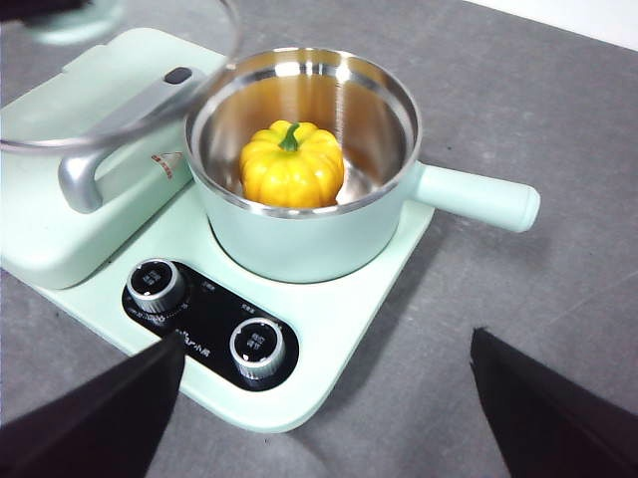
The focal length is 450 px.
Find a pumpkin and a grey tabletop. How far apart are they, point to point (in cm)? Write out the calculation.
Pumpkin: at (291, 164), depth ≈ 32.2 cm
Grey tabletop: at (558, 300), depth ≈ 38.1 cm
Gap in the image plane ≈ 24.5 cm
Depth gap = 38.1 − 32.2 = 5.9 cm
Total distance = √(gap in the image plane² + depth gap²) = √(24.5² + 5.9²) = 25.2 cm
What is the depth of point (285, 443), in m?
0.315
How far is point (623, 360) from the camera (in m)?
0.352
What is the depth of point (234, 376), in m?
0.284
